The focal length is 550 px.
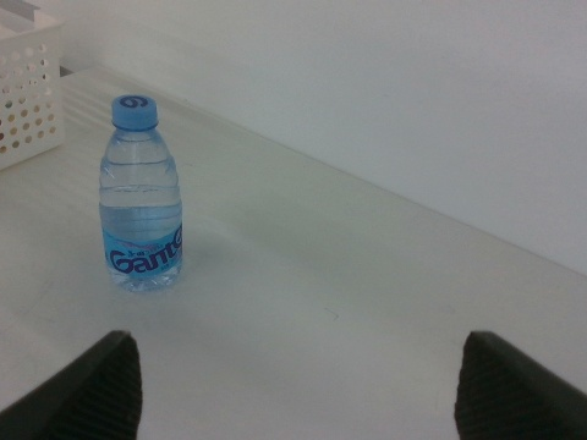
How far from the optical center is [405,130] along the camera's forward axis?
611mm

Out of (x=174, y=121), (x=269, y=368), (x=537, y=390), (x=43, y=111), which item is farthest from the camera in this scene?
(x=174, y=121)

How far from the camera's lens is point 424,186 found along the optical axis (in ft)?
2.07

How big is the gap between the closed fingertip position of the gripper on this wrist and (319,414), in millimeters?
304

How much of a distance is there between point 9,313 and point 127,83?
0.45 m

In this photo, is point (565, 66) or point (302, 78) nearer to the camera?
point (565, 66)

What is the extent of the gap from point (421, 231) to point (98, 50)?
57.5cm

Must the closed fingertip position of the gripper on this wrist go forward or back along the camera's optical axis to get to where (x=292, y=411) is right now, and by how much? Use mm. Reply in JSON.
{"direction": "forward", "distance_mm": 283}

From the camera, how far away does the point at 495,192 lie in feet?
1.92

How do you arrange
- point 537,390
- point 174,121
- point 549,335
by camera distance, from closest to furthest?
point 537,390, point 549,335, point 174,121

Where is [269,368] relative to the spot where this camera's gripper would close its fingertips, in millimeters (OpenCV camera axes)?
(-21, 84, 310)

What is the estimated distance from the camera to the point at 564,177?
21.22 inches

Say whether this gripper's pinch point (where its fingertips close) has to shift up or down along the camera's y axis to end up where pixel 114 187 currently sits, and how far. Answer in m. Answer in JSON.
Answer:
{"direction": "up", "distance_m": 0.055}

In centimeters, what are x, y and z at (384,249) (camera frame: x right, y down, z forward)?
(9.2, 3.0, 56.4)

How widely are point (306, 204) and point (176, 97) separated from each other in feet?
0.98

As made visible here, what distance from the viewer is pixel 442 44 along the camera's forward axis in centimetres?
54.4

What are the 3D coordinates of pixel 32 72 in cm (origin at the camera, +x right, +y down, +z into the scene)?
(-26.7, -15.1, 55.9)

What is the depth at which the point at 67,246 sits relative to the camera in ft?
1.67

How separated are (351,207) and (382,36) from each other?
0.599 ft

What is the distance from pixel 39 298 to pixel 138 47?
0.46 metres

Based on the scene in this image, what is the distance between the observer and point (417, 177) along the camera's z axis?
0.63m

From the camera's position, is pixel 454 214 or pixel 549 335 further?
pixel 454 214

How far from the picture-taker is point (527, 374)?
0.313ft

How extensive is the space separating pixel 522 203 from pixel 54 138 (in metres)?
0.52

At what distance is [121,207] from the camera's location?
41.3 cm

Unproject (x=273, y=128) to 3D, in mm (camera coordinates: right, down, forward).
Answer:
(-26, -119, 720)

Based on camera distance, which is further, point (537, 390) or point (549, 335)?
point (549, 335)
